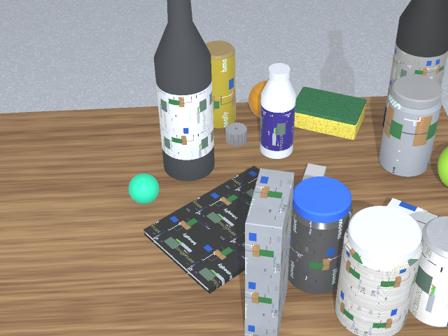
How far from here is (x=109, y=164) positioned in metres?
1.063

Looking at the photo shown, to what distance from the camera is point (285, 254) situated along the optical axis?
777 mm

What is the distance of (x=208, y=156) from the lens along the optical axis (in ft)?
3.349

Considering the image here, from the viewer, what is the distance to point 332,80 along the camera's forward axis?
2.845m

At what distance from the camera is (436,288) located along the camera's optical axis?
0.781m

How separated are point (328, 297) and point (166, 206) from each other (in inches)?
10.44

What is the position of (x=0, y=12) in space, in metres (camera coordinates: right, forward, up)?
(-1.057, 3.342, 0.733)

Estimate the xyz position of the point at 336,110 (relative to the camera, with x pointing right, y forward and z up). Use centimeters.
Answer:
(17.4, 109.8, 8.9)

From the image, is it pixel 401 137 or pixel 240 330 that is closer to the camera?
pixel 240 330

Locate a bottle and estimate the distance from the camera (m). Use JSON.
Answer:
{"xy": [277, 113], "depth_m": 1.013}

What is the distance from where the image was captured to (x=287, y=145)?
3.462 ft

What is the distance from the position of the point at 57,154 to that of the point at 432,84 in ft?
1.841

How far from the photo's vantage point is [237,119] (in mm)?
1146

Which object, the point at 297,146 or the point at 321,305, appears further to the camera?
the point at 297,146

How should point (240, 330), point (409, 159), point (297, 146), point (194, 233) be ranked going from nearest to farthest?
point (240, 330) → point (194, 233) → point (409, 159) → point (297, 146)

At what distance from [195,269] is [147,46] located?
7.572 feet

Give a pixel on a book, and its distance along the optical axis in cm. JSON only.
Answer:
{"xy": [209, 232], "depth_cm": 93.5}

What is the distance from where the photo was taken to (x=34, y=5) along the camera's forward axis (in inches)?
133.51

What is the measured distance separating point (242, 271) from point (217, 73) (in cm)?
31.8
